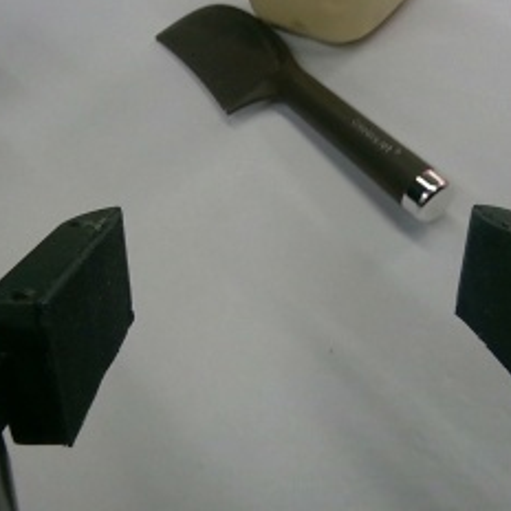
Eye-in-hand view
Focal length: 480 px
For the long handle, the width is 1.6 centimetres.
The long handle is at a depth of 18.3 centimetres.
